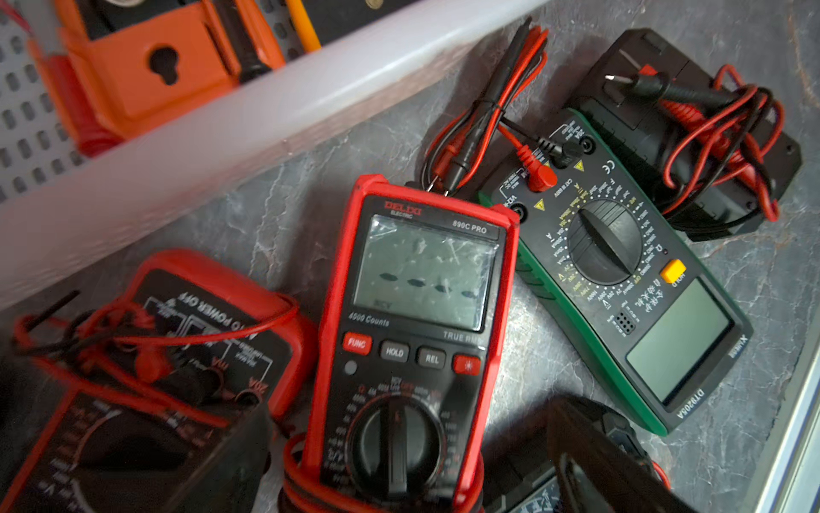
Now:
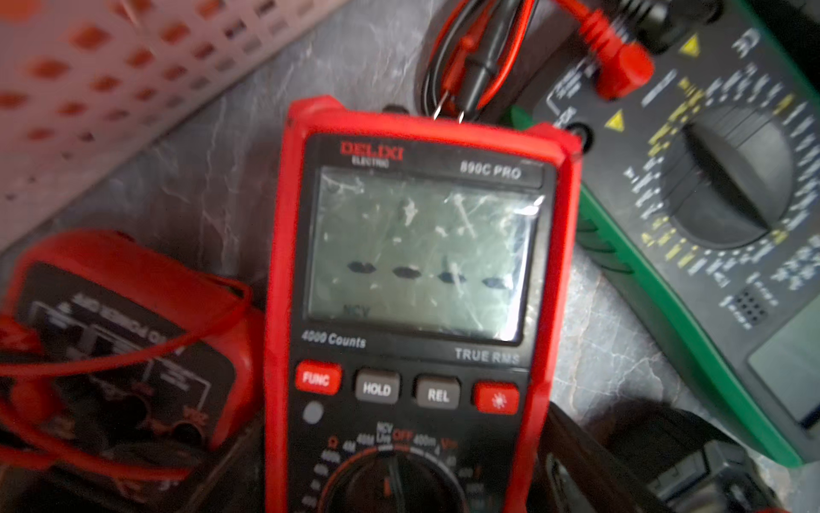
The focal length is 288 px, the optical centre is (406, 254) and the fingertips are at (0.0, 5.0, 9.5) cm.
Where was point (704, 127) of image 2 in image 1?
[589, 212]
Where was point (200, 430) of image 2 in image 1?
[259, 397]
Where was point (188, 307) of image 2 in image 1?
[261, 306]
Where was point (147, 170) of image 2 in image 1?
[217, 209]
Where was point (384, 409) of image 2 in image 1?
[396, 368]
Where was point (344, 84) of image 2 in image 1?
[368, 162]
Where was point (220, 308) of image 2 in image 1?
[282, 308]
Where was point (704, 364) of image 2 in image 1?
[601, 360]
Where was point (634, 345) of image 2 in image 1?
[562, 353]
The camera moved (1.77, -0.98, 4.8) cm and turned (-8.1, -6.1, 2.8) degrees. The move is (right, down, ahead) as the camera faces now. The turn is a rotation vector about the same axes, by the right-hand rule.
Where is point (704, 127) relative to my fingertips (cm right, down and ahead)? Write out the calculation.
Same point in image 1: (589, 212)
Lens distortion: small
Without the rotation = (589, 212) rotated by (8.1, 6.1, -2.8) degrees = (639, 153)
Parallax in x = 639 − 704 = -65 px
Pixels from centre = 639 − 406 = 233 px
Depth = (focal length × move right − pixels from centre × move ahead) / parallax = (288 × 1.77 − 233 × 4.8) / (-65) = (509.76 − 1118.4) / (-65) = -608.64 / (-65) = 9.4 cm
Right of the camera ≈ 9.7 cm
Down from the camera ≈ -3.9 cm
From the fingertips = (right, down, depth) − fingertips = (9.7, -3.9, 9.4) − (0.0, 5.0, 9.5) = (9.7, -8.9, -0.1) cm
Between the fingers? no
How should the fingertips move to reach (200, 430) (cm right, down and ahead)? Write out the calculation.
Same point in image 1: (259, 397)
Lens distortion: small
Without the rotation = (259, 397) rotated by (8.1, 6.1, -2.8) degrees = (308, 350)
Parallax in x = 308 − 200 = 108 px
Pixels from centre = 308 − 406 = -98 px
Depth = (focal length × move right − pixels from centre × move ahead) / parallax = (288 × 1.77 − (-98) × 4.8) / 108 = (509.76 − (-470.4)) / 108 = 980.16 / 108 = 9.1 cm
Right of the camera ≈ -6.5 cm
Down from the camera ≈ 5.2 cm
From the fingertips = (right, down, depth) − fingertips = (-6.5, 5.2, 9.1) − (0.0, 5.0, 9.5) = (-6.5, 0.2, -0.4) cm
Between the fingers? no
